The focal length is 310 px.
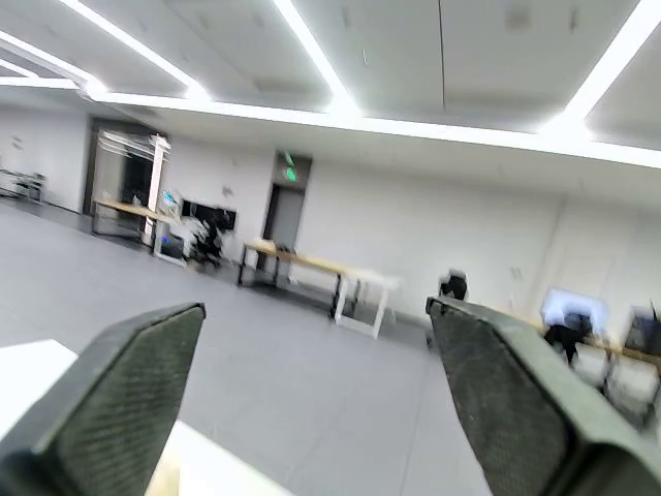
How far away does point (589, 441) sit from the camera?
0.048 m

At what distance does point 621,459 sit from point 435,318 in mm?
53

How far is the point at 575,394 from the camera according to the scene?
5.7 cm

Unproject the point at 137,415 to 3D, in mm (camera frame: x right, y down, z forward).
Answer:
(-40, 30, 67)

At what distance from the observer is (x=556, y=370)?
61 mm

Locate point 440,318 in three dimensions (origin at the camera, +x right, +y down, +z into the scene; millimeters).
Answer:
(34, 13, 92)

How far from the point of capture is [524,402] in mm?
60

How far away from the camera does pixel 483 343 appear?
7.0 cm

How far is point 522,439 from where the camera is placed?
60mm

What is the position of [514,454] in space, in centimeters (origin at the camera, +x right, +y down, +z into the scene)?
(3.8, 3.5, 6.2)

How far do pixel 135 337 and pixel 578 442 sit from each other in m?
0.083

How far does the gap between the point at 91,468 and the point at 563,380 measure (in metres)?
0.086

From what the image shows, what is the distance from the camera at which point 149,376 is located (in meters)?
0.071

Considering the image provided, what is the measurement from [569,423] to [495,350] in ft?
0.059

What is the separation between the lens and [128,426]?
0.210 feet

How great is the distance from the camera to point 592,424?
5.1cm
